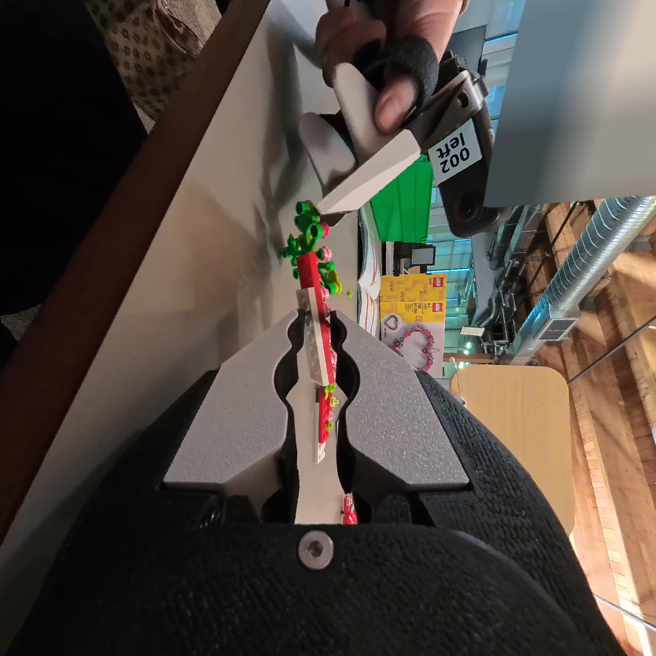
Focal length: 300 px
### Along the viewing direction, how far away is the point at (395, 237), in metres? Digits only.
0.682

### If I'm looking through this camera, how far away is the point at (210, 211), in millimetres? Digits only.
119

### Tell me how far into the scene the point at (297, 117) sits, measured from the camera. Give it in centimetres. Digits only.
21.5

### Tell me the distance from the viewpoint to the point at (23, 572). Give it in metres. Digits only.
0.058

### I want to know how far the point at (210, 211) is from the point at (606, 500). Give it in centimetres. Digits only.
619.3

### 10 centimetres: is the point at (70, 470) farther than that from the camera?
no

